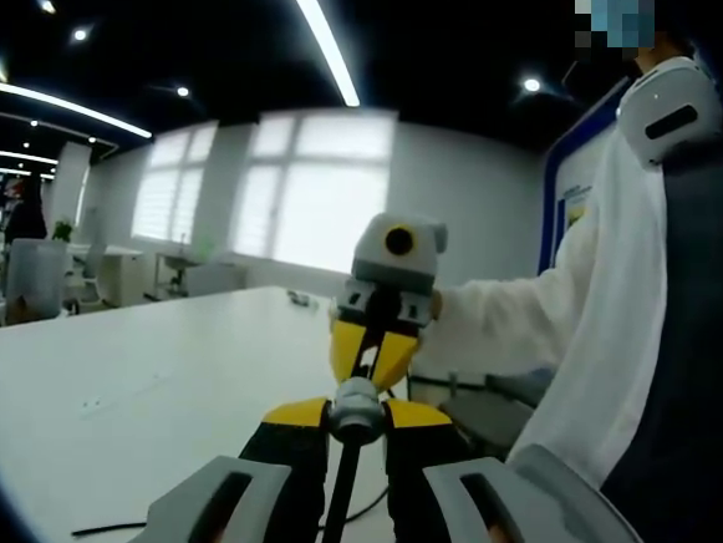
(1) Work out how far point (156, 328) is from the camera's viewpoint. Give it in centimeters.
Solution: 73.6 centimeters
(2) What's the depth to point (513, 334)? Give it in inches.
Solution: 11.9 inches
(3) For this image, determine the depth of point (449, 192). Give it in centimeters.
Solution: 236.0 centimeters
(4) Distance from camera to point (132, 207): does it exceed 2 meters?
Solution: yes
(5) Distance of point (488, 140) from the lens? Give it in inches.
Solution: 89.1 inches
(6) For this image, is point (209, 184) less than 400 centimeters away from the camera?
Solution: yes
